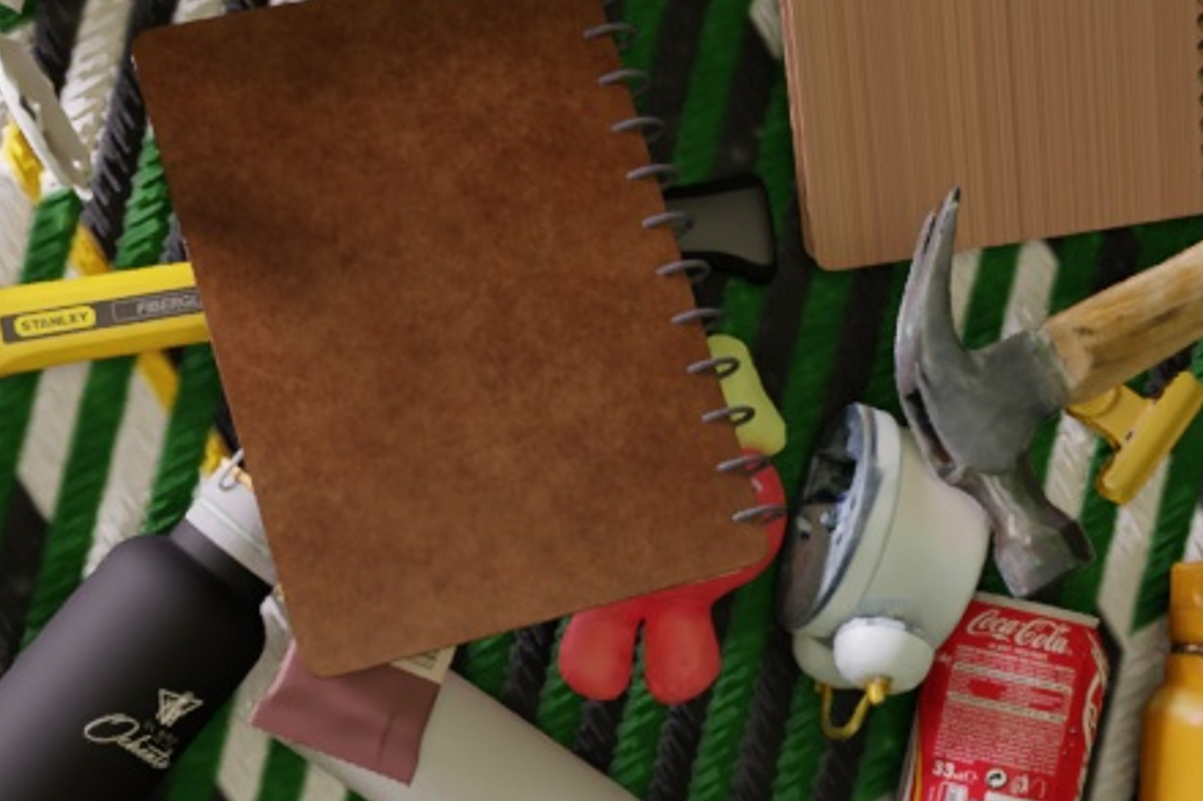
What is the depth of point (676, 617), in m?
0.85
